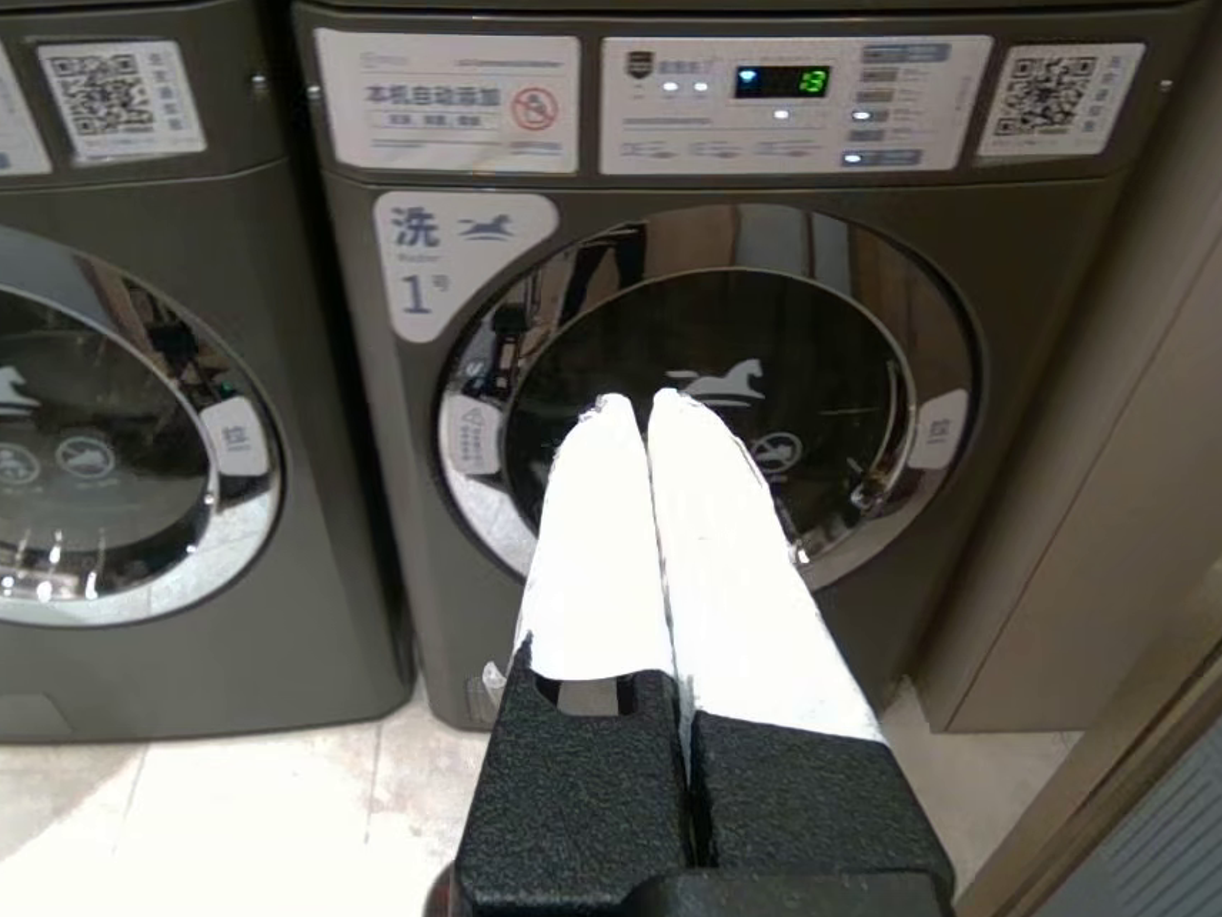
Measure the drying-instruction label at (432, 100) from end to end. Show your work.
Physical size ≈ 19.0 cm
Opposite edges: (325, 98), (578, 105)
Size in the image = √((578 - 325)² + (105 - 98)²) = 253 px
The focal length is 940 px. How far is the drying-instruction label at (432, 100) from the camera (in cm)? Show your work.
Depth = focal length × physical size / size in the image = 940 × 19.0 / 253 = 70.6 cm
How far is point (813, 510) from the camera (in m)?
1.033
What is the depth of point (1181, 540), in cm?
105.9
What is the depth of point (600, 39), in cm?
65.8
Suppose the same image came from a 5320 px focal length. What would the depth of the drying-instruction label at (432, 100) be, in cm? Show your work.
Depth = focal length × physical size / size in the image = 5320 × 19.0 / 253 = 399.5 cm
